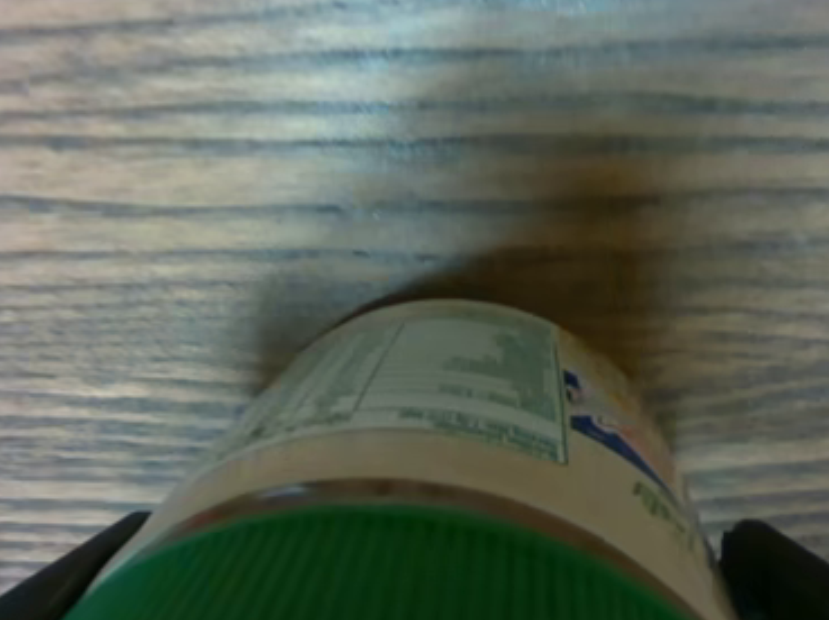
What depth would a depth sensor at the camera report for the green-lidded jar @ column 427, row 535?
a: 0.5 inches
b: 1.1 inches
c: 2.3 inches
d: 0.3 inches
c
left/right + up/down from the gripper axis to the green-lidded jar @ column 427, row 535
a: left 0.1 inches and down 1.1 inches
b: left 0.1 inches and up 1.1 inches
b
